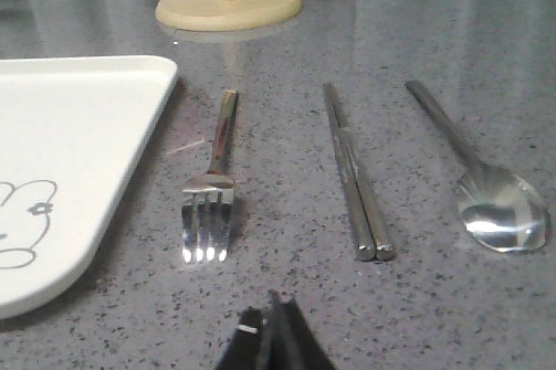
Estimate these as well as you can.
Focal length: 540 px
Operator: How far apart are the jaw tips and the spoon (cm)? Tell me briefly.
Robot: 15.1 cm.
Operator: How far forward until the jaws are level with the thin shiny utensil handle at <228, 107> (cm)? Tell me briefly.
Robot: It's 25.1 cm.
Operator: The silver fork: still ahead of the fingertips after they advance 20 cm in the direction they face?
Robot: nope
Operator: what's the in-plane offset to the thin shiny utensil handle at <228, 107> from the tool tip's line
Measure in cm. Tell me briefly.
Robot: I'd say 2.7 cm to the left and 0.4 cm up.
Operator: Would you say the silver fork is left or right of the gripper? Tell me briefly.
Robot: Looks like left.
